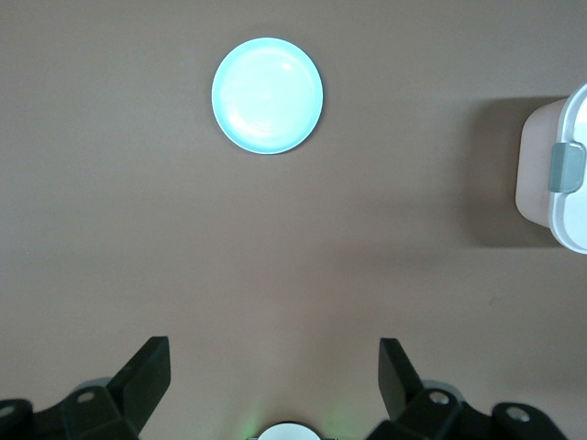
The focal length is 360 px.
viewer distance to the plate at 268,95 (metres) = 0.599
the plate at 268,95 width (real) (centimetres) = 18.3
